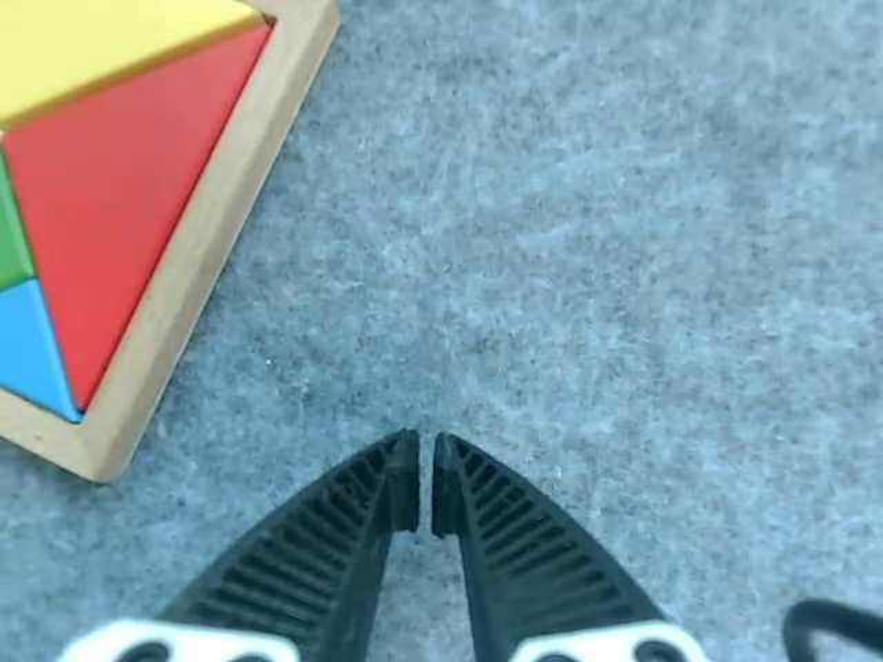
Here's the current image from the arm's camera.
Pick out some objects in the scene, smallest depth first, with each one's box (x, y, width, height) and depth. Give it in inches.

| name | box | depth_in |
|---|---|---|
| wooden puzzle tray | [0, 0, 339, 481] | 5.3 |
| blue block | [0, 280, 81, 142] | 5.3 |
| green block | [0, 152, 36, 139] | 5.5 |
| red triangle block | [4, 26, 265, 384] | 5.5 |
| yellow block | [0, 0, 262, 130] | 5.7 |

